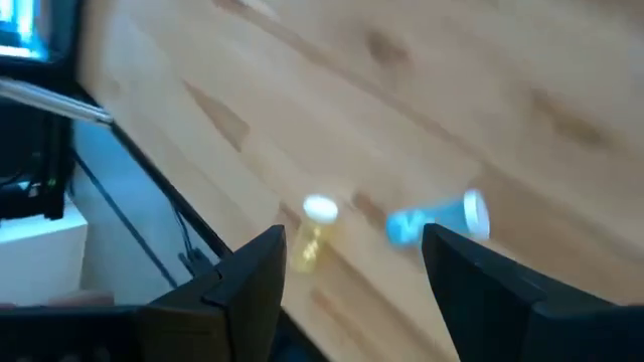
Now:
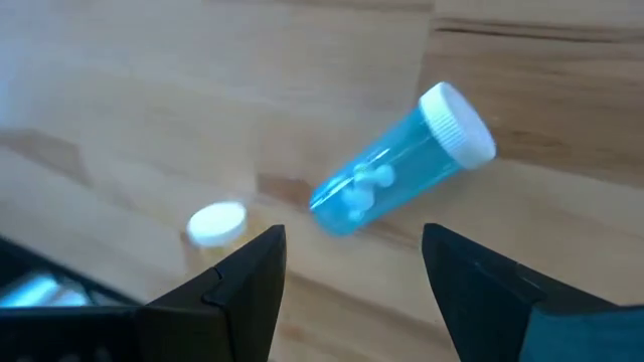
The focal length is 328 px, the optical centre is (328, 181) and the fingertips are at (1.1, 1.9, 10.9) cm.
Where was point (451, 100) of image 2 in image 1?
[478, 204]
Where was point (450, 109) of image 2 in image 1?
[476, 207]
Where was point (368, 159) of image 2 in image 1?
[425, 211]
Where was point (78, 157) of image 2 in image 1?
[246, 132]
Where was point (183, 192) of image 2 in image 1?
[303, 181]
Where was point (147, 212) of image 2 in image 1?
[269, 183]
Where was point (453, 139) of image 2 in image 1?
[472, 223]
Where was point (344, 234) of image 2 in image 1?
[396, 250]
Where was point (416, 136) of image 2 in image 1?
[456, 212]
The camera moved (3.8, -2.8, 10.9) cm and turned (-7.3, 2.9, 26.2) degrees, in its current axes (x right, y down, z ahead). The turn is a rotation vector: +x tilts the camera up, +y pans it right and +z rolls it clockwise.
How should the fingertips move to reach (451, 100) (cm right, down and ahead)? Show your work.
Match in image 1: (478, 204)
Lens distortion: small
Without the rotation = (478, 204) rotated by (7.3, -2.9, -26.2) degrees = (446, 99)
Disparity in x = 446 - 451 = -5 px, too small to triangulate
Estimated depth ≈ 9.6 cm
Right of the camera = (x - centre x) × depth / focal length = (451 - 328) × 9.6 / 328 = 3.6 cm
Down from the camera = (y - centre y) × depth / focal length = (100 - 181) × 9.6 / 328 = -2.4 cm
Offset = (right, down, depth) - fingertips = (3.6, -2.4, 9.6) - (1.1, 1.9, 10.9) = (2.5, -4.3, -1.3) cm
Would closing now pinch that exact spot? no
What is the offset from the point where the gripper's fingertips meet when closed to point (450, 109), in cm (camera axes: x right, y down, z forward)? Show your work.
Match in image 1: (476, 207)
Lens distortion: small
Without the rotation = (476, 207) rotated by (7.3, -2.9, -26.2) degrees = (445, 103)
Disparity in y = 103 - 109 = -6 px, too small to triangulate
Estimated depth ≈ 9.2 cm
Right of the camera = (x - centre x) × depth / focal length = (450 - 328) × 9.2 / 328 = 3.4 cm
Down from the camera = (y - centre y) × depth / focal length = (109 - 181) × 9.2 / 328 = -2.0 cm
Offset = (right, down, depth) - fingertips = (3.4, -2.0, 9.2) - (1.1, 1.9, 10.9) = (2.3, -3.9, -1.7) cm
Would closing now pinch that exact spot? no
